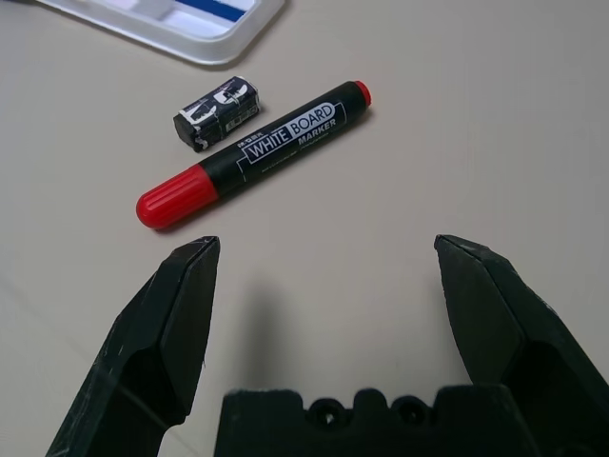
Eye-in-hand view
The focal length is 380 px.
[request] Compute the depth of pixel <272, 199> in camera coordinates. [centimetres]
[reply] 17.5
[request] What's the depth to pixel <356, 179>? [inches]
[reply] 7.1
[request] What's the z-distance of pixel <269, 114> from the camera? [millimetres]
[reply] 197
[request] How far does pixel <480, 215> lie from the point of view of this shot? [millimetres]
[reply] 175
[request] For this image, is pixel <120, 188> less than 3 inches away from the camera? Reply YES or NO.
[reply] NO
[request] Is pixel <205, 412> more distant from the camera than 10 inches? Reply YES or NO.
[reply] NO
